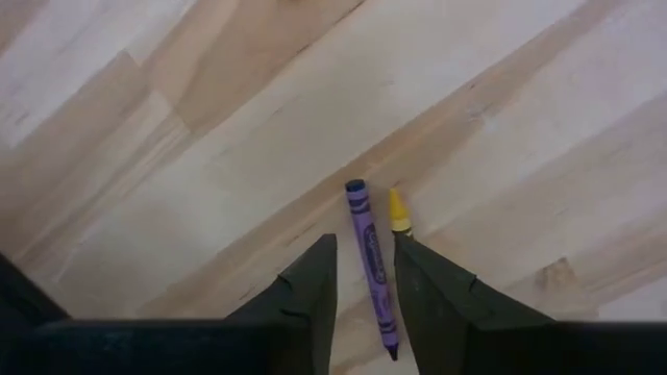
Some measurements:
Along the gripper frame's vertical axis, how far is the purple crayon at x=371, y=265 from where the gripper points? Down by 2.2cm
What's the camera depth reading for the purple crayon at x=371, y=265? 14.2cm
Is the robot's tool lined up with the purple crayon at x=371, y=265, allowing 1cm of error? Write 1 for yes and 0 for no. 0
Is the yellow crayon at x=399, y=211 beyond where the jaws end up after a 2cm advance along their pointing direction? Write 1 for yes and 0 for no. 1
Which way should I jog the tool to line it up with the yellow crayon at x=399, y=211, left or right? Right
